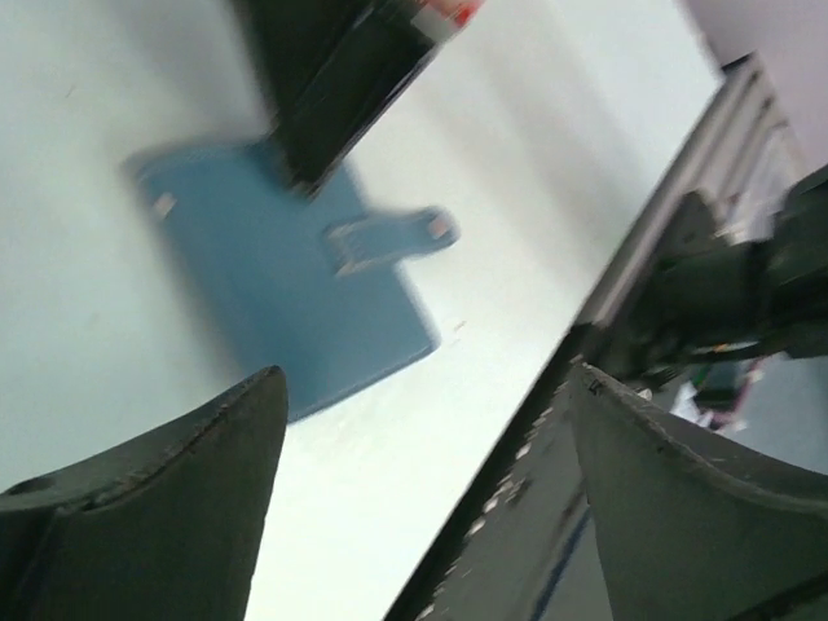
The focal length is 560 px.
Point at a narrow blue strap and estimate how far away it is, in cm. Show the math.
Pixel: (371, 242)
Edges: (386, 215), (399, 260)
Size in the image = √((399 - 386)² + (260 - 215)²) = 47 px
Actual size ≈ 2.0 cm
Distance from the camera = focal length · actual size / size in the image = 560 · 2.0 / 47 = 23.8 cm
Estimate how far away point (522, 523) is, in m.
0.281
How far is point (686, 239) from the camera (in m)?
0.396
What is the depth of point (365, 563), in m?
0.232
